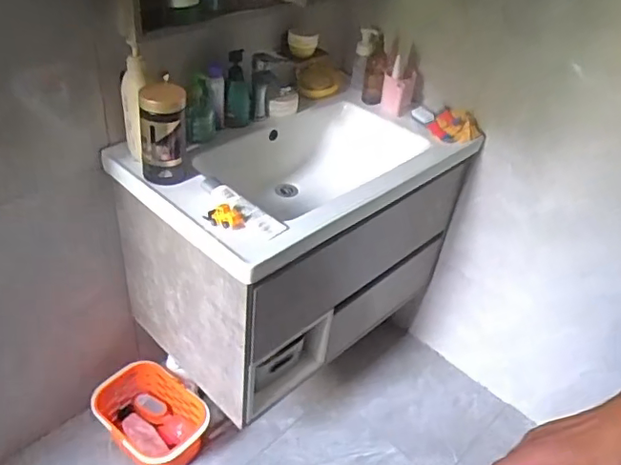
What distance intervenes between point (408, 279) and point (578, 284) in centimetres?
43.6

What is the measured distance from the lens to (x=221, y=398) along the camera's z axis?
4.325 feet

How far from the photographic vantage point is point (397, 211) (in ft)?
4.286

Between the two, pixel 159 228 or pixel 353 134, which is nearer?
pixel 159 228

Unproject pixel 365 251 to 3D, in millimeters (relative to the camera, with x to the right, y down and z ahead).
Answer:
(129, 44, 1312)

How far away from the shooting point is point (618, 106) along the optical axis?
1.164m

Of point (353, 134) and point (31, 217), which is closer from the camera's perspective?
point (31, 217)

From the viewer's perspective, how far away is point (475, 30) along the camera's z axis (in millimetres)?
1452

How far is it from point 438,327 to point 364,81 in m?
0.831

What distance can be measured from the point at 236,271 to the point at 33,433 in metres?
0.908

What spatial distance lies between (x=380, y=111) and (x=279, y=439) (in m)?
0.963

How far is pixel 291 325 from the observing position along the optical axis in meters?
1.255

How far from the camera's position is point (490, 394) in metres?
1.778

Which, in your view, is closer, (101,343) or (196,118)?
(196,118)

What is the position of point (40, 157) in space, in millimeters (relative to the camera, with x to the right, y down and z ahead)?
(-664, -184, 1326)

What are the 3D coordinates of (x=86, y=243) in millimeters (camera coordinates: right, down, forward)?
(-564, 28, 1362)

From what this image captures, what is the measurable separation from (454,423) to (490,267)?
0.484 metres

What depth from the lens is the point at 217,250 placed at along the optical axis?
101.8 cm

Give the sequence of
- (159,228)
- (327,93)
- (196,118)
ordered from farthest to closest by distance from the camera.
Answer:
(327,93) → (196,118) → (159,228)

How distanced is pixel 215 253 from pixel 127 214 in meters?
0.377

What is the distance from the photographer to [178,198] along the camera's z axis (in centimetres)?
111.6

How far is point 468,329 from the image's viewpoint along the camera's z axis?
1756 mm

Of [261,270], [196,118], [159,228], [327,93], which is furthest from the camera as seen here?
[327,93]
